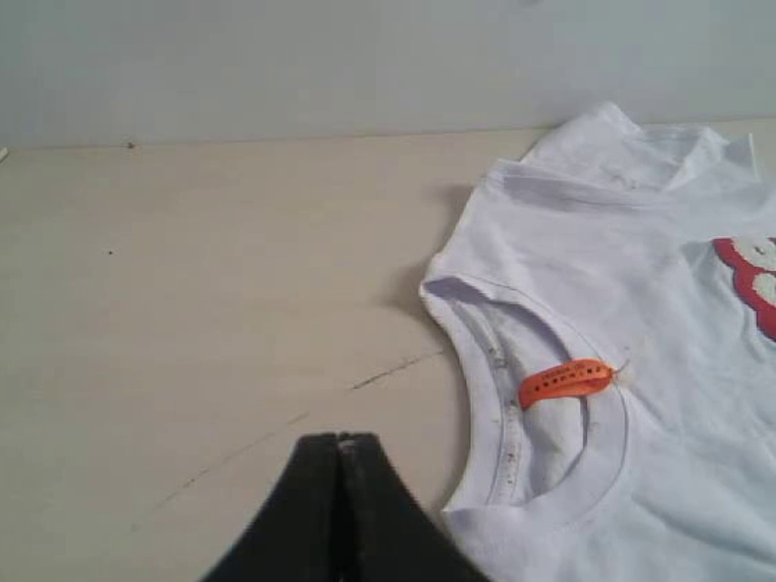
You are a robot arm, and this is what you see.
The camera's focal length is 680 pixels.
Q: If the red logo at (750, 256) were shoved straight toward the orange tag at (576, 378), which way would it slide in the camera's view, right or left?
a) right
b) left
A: b
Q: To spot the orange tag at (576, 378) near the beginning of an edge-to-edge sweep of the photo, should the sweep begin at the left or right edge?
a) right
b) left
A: a
